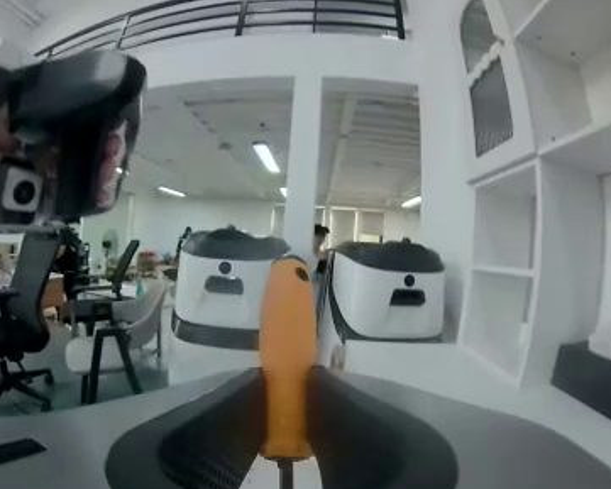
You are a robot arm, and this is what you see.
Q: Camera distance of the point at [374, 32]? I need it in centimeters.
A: ~197.8 cm
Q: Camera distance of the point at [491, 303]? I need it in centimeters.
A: ~68.8 cm
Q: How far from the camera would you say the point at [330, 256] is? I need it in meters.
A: ~1.352 m
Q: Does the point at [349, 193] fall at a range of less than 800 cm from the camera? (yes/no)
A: Yes
